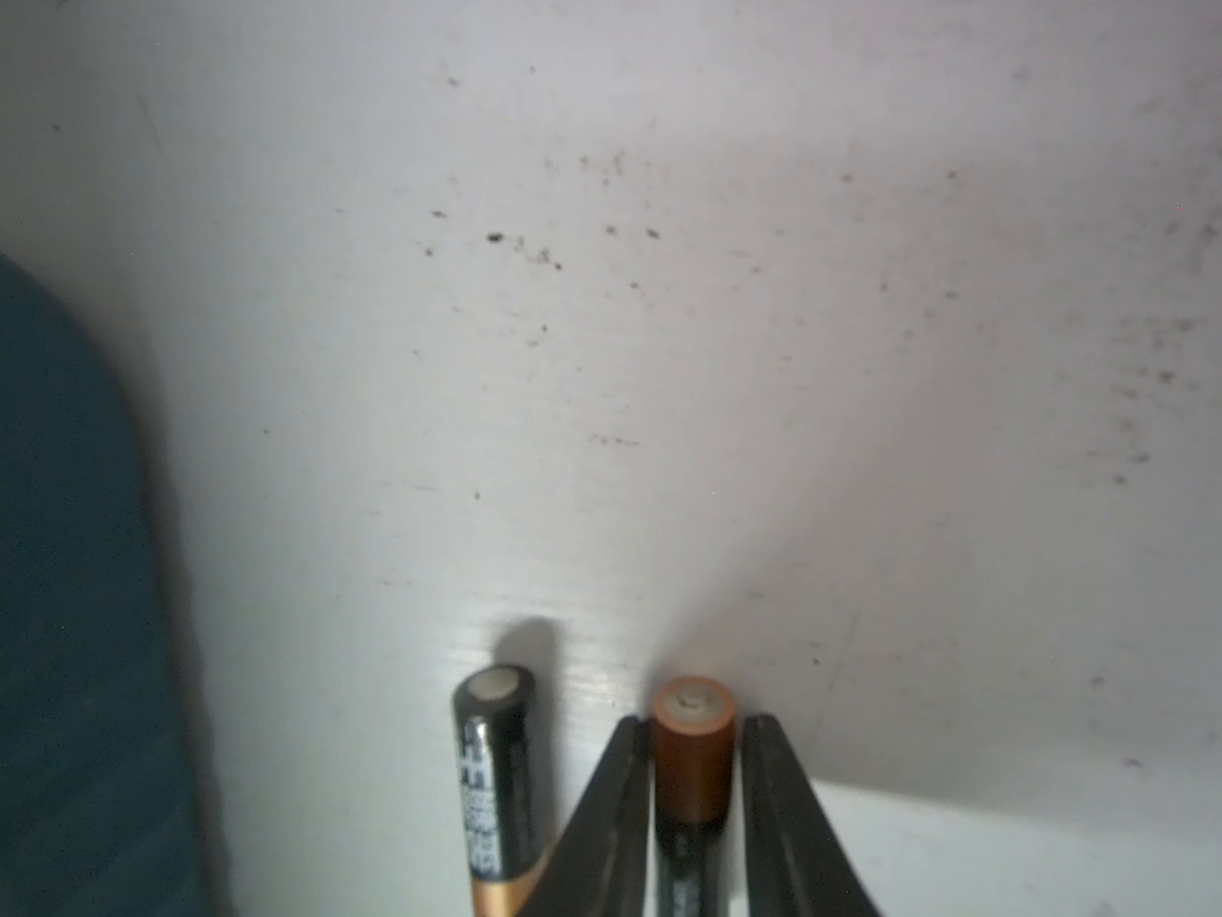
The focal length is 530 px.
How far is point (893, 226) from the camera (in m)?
0.077
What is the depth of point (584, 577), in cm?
9.4
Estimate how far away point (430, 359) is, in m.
0.089
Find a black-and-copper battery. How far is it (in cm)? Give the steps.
Pixel: (503, 825)
Endpoints: (461, 794), (534, 789)
Span in the image = sqrt((534 - 461)^2 + (794 - 789)^2) = 73 px
Physical span: about 1.2 cm
Distance from the camera = focal length * physical span / span in the image = 530 * 1.2 / 73 = 8.7 cm
